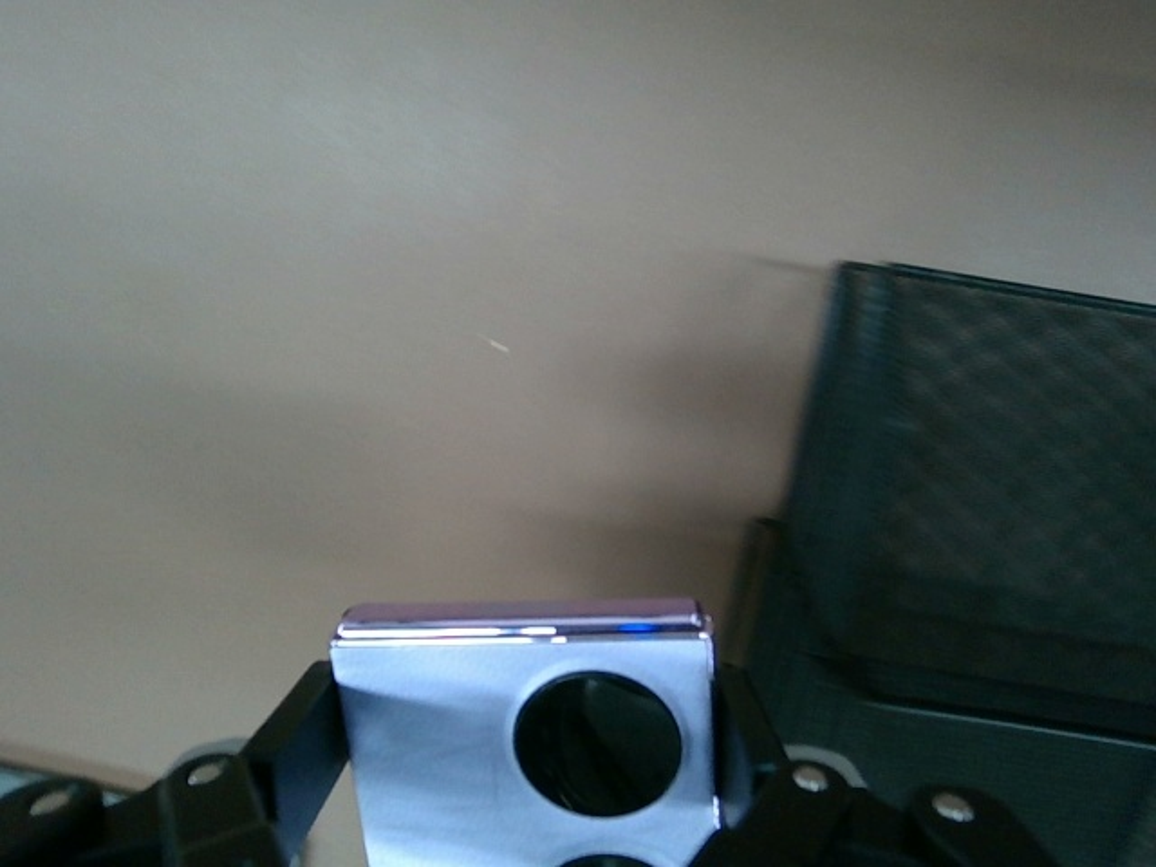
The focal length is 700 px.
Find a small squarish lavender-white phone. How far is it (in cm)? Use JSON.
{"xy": [434, 721], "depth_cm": 14.0}
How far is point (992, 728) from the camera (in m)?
0.23
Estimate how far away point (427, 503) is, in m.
0.38
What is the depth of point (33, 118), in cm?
34.5
